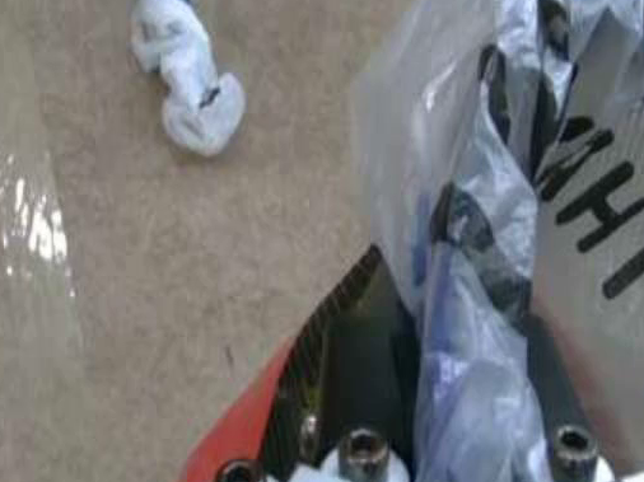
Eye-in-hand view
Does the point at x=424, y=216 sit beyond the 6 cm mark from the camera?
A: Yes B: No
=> A
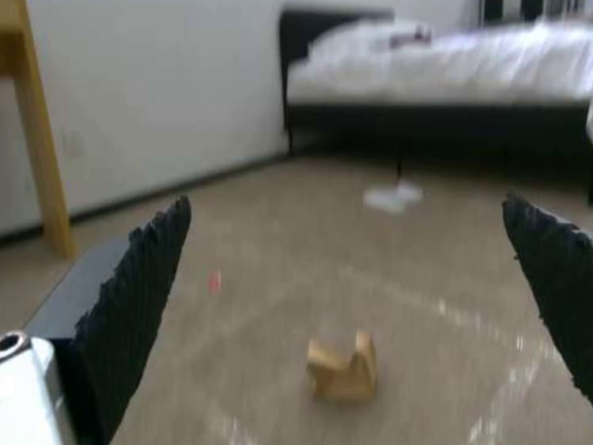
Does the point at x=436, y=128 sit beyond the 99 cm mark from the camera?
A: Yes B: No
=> A
